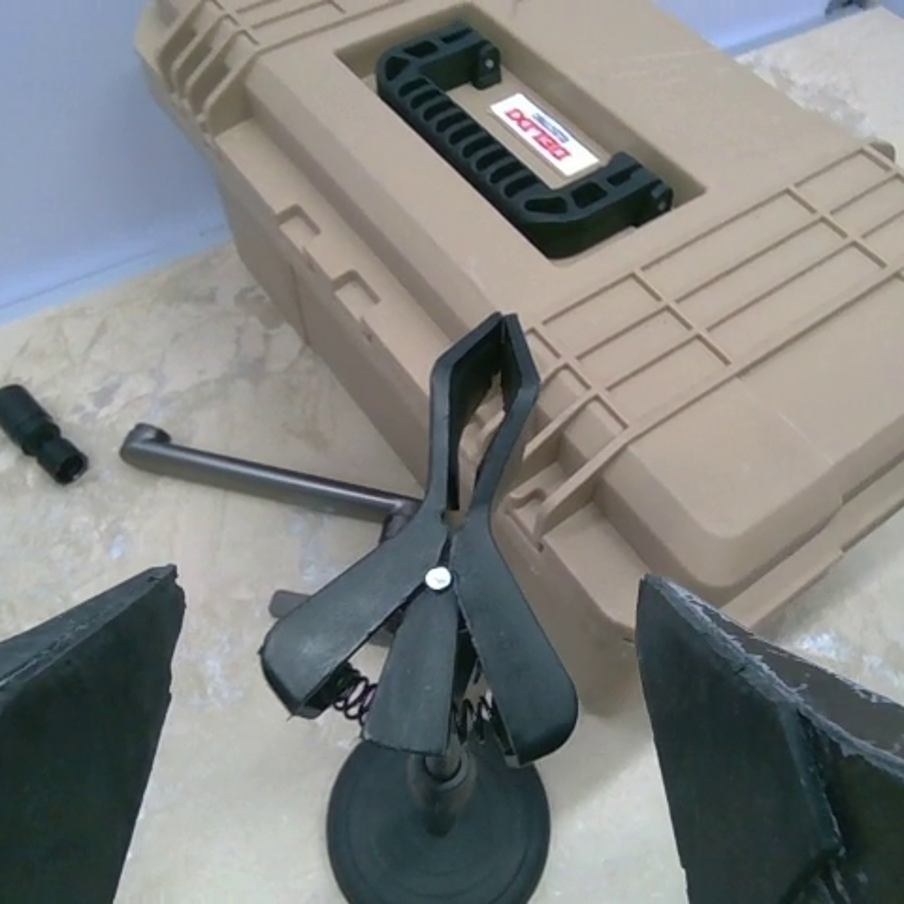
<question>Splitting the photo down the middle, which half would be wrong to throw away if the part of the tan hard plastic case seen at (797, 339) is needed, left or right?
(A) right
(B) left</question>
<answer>(A)</answer>
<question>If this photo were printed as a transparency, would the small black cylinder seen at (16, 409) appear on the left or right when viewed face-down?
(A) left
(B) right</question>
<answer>(B)</answer>
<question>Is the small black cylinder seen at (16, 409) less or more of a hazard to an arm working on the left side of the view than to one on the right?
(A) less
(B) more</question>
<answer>(B)</answer>
